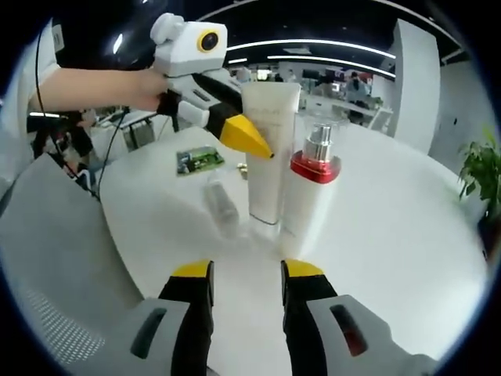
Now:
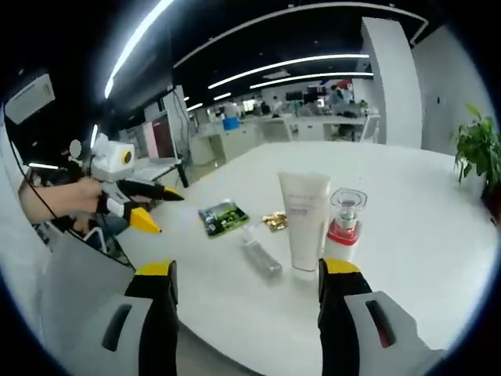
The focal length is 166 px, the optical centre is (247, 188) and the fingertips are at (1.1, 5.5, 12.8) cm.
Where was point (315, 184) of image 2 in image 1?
[280, 94]
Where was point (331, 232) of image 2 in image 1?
[296, 161]
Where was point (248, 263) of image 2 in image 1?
[205, 204]
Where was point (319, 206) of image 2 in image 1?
[283, 123]
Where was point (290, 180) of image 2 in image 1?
[252, 90]
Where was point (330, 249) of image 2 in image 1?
[294, 189]
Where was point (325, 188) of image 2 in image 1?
[292, 100]
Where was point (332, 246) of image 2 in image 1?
[296, 182]
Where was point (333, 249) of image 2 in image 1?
[297, 188]
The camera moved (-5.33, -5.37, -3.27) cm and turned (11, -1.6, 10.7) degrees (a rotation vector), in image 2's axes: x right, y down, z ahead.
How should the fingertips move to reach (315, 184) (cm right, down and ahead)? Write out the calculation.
Match in image 1: (280, 94)
Lens distortion: too large to triangulate
Depth by eye ≈ 16.6 cm
Right of the camera ≈ 7.1 cm
Down from the camera ≈ -0.5 cm
From the fingertips = (right, down, depth) - fingertips = (7.1, -0.5, 16.6) - (1.1, 5.5, 12.8) = (6.0, -6.0, 3.8) cm
Would closing now pinch that exact spot? no
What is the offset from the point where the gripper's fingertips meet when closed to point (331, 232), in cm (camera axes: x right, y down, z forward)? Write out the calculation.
Match in image 1: (296, 161)
Lens distortion: too large to triangulate
Depth by eye ≈ 16.4 cm
Right of the camera ≈ 9.3 cm
Down from the camera ≈ 4.8 cm
From the fingertips = (right, down, depth) - fingertips = (9.3, 4.8, 16.4) - (1.1, 5.5, 12.8) = (8.2, -0.7, 3.6) cm
Would closing now pinch that exact spot? no
